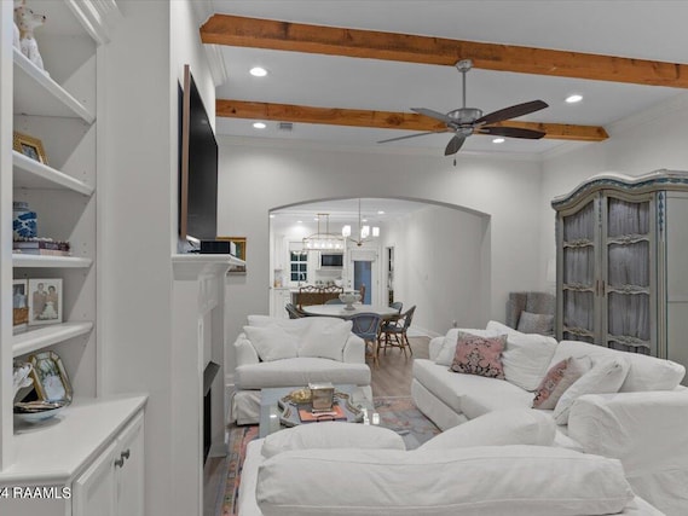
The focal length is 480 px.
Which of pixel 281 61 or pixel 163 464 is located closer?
pixel 163 464

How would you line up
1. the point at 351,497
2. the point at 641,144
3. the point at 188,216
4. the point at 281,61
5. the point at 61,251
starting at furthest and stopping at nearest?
the point at 641,144 → the point at 281,61 → the point at 188,216 → the point at 61,251 → the point at 351,497

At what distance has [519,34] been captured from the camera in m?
3.13

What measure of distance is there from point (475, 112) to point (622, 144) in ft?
8.55

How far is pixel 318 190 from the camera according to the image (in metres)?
5.87

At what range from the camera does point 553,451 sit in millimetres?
1310

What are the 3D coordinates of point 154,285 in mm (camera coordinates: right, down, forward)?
(-816, 120, 2066)

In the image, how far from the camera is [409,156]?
6063 mm

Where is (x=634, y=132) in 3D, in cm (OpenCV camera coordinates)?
(301, -130, 491)

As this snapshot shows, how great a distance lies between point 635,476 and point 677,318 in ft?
5.91

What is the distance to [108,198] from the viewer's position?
204cm

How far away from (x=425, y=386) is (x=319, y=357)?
104 centimetres

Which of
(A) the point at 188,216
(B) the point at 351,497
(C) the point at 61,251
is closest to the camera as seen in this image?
(B) the point at 351,497

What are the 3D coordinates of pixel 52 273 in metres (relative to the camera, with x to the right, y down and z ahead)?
(-1.19, 0.06, 1.97)

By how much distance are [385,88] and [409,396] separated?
316cm

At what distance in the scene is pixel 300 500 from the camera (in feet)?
3.79

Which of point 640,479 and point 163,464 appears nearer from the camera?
point 163,464

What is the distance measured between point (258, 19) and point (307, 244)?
9.91 metres

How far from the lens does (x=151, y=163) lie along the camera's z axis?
2.07m

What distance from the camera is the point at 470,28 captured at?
121 inches

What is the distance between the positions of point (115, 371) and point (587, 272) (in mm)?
4240

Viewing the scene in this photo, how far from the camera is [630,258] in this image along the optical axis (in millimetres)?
4102

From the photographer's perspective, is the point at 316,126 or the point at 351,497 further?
the point at 316,126
